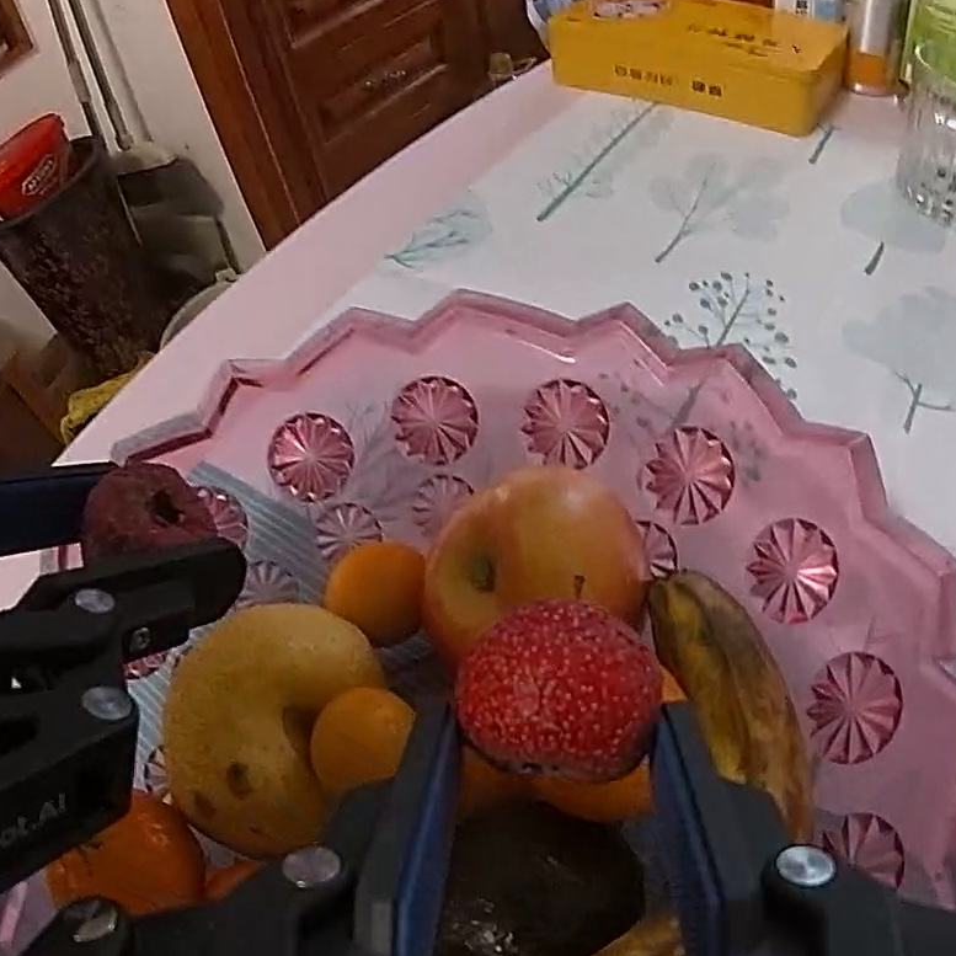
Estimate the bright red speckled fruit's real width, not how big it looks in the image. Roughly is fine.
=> 3 cm.
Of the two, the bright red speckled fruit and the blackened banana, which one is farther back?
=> The blackened banana.
